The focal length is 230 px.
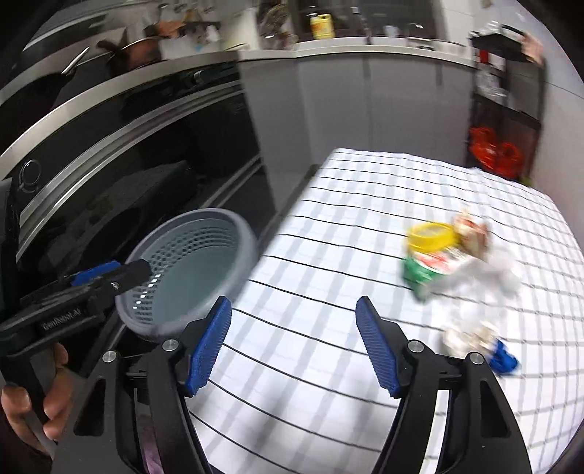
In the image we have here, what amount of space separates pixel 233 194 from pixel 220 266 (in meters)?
0.305

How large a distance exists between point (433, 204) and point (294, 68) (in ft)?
3.289

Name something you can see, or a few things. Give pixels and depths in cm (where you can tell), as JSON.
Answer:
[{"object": "green packet", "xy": [423, 268], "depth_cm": 22.7}, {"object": "grey perforated waste basket", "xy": [190, 277], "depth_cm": 46.5}, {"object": "checked table", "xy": [329, 292], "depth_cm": 26.5}, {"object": "blue scrap", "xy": [504, 359]}, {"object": "brown wrapper", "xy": [471, 233], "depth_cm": 20.5}, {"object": "yellow lid", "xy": [433, 237], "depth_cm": 24.0}]

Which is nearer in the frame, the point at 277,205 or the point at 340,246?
the point at 340,246

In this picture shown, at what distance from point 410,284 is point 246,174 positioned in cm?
64.8

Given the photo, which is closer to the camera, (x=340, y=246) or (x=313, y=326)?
(x=313, y=326)

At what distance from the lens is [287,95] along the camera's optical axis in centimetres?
86.2

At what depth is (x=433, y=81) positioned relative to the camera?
2.160 ft

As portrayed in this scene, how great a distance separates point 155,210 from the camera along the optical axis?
1.454 feet

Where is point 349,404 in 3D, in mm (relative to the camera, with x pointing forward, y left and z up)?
(169, -53, -147)

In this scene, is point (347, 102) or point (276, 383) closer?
point (276, 383)

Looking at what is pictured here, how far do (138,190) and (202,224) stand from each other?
173 millimetres

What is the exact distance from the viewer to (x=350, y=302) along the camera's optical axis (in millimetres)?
250

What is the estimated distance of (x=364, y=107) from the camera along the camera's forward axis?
919 mm

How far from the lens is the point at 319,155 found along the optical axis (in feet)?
4.028

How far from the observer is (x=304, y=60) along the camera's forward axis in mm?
824

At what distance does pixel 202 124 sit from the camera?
500 mm

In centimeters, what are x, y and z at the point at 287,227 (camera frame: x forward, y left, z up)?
(36.3, 1.0, 3.5)
